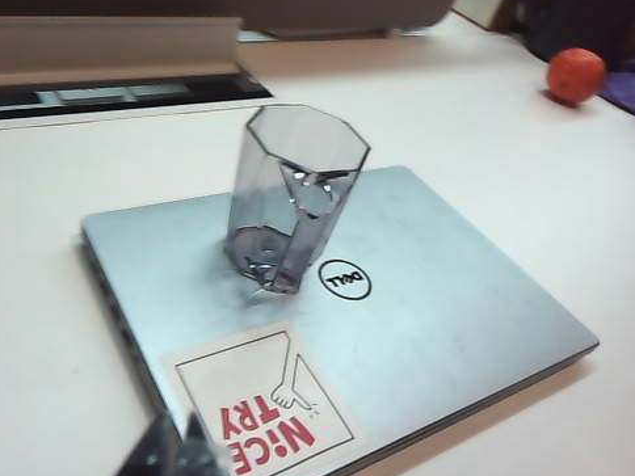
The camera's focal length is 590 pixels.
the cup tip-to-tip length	12.4 cm
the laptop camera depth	42.6 cm
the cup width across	7.2 cm
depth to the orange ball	84.3 cm
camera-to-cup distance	35.1 cm
